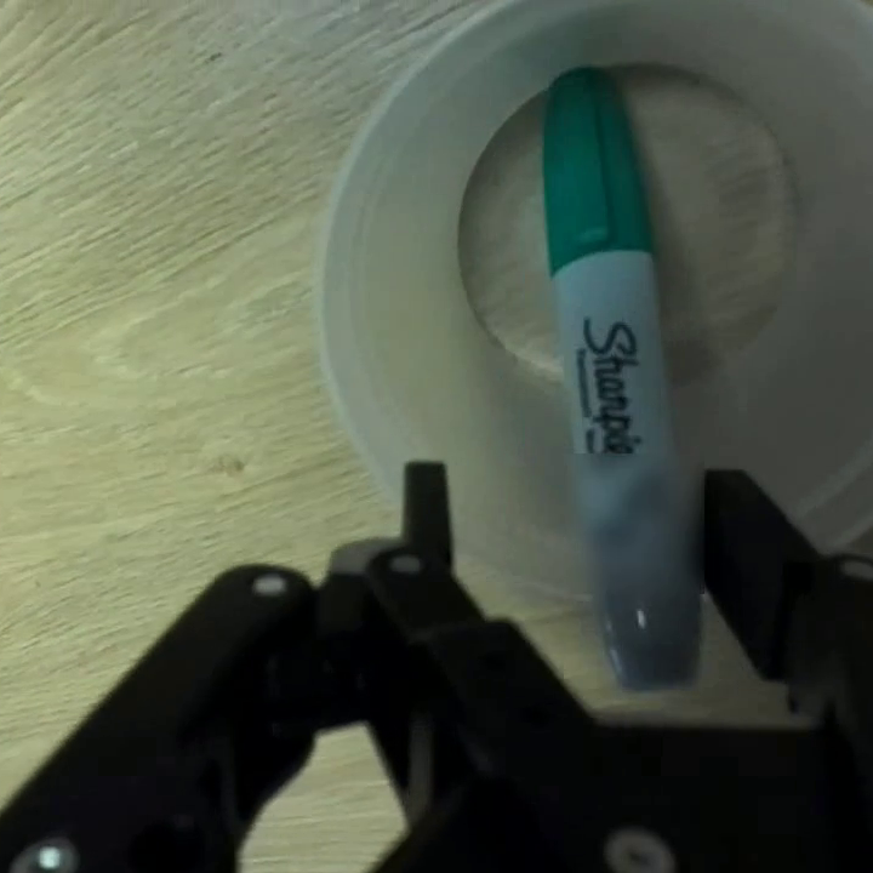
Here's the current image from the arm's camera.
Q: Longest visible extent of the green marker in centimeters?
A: 13.7 cm
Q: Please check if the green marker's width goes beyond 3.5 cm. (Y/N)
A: N
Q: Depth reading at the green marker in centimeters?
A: 18.1 cm
